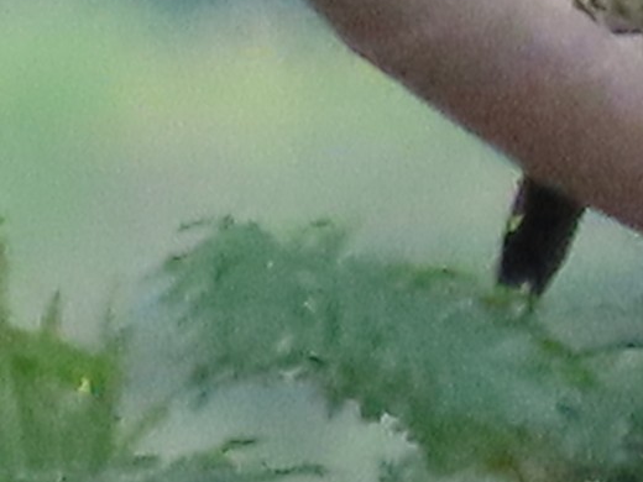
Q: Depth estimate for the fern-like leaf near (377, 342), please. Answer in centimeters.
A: 104.3 cm
